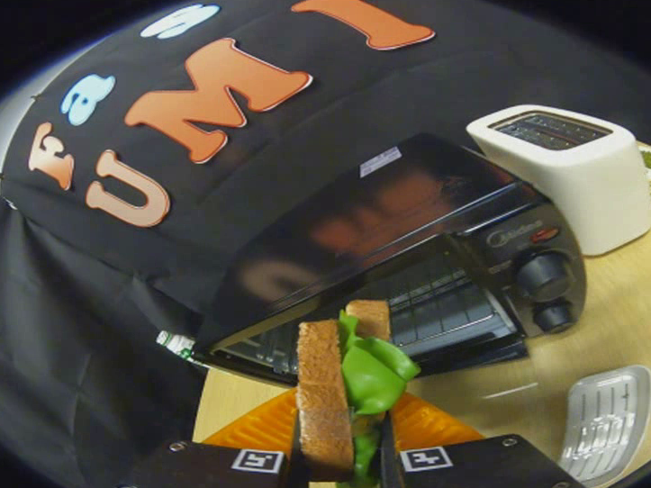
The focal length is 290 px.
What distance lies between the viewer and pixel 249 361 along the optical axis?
0.308 meters

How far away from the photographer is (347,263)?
0.592 feet

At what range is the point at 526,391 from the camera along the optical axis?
7.14 inches

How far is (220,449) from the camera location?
0.062 meters

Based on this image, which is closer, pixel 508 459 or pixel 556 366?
pixel 508 459

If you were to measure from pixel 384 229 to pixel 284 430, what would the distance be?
137 mm

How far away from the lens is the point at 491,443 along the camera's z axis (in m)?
0.057

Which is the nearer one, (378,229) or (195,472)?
(195,472)

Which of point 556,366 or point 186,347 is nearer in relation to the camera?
point 556,366

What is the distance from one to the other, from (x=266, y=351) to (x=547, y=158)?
1.216ft

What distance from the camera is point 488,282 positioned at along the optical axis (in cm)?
14.0

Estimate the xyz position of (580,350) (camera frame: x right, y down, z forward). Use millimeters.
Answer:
(219, 94, 165)

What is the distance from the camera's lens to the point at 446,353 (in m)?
0.247

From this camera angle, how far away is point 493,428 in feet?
0.587

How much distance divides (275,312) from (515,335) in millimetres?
199

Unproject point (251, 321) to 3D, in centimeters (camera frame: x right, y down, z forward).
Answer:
(-6.0, 7.0, 22.3)
